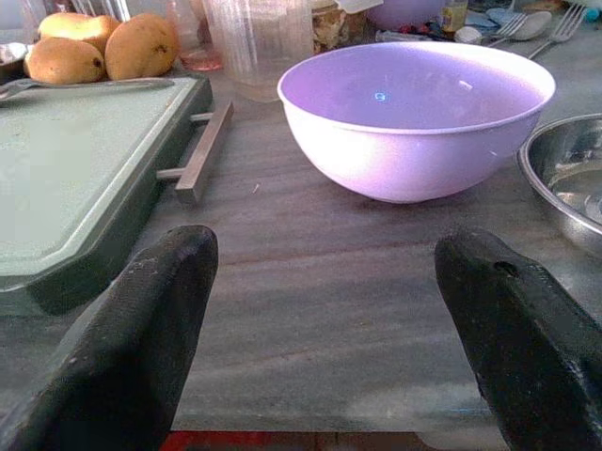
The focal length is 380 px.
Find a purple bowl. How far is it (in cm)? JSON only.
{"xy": [414, 116], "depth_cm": 24.9}
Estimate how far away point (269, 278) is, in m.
0.180
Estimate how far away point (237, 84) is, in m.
0.372
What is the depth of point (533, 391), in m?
0.061
